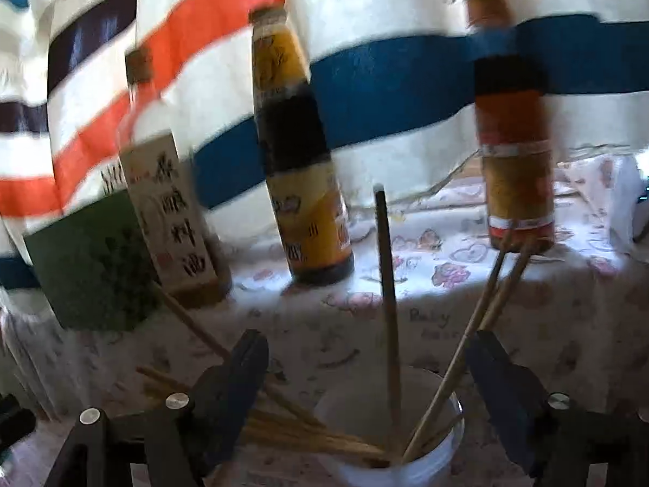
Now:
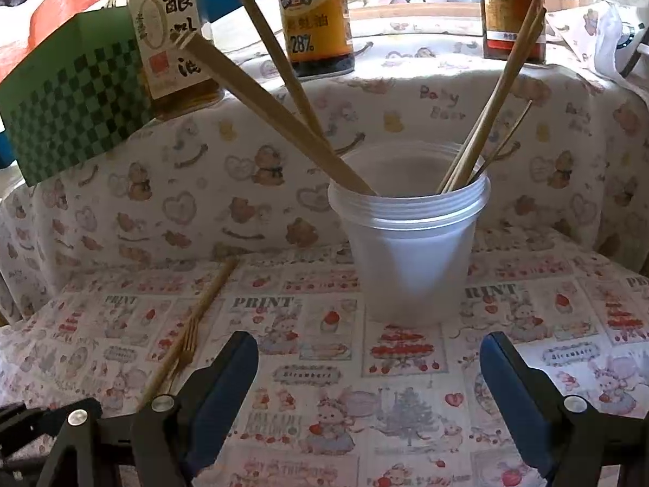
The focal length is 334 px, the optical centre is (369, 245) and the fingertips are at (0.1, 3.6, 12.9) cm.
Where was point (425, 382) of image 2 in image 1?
out of view
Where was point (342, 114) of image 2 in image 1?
[335, 334]
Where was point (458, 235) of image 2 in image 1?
[429, 480]
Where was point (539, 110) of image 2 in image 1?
[541, 313]
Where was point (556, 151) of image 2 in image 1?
[560, 344]
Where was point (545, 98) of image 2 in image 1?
[548, 300]
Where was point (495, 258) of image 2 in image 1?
[487, 454]
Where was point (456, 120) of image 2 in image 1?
[448, 339]
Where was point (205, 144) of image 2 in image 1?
[215, 343]
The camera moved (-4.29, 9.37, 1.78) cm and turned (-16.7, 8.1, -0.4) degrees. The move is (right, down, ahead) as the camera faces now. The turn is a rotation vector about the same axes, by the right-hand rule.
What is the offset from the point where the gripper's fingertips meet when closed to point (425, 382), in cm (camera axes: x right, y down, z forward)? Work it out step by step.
Same point in image 1: out of view, so can't triangulate
Estimated depth ≈ 18.6 cm
Right of the camera ≈ 3.4 cm
Down from the camera ≈ 8.2 cm
Offset = (right, down, depth) − fingertips = (3.4, 8.2, 18.6) − (0.1, 3.6, 12.9) = (3.3, 4.6, 5.7) cm
Would closing now pinch that exact spot? no
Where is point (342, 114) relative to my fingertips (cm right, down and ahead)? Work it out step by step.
Same point in image 1: (335, 334)
Lens distortion: too large to triangulate
Estimated depth ≈ 23.8 cm
Right of the camera ≈ -2.1 cm
Down from the camera ≈ -10.0 cm
Offset = (right, down, depth) − fingertips = (-2.1, -10.0, 23.8) − (0.1, 3.6, 12.9) = (-2.2, -13.6, 10.9) cm
Would closing now pinch that exact spot? no
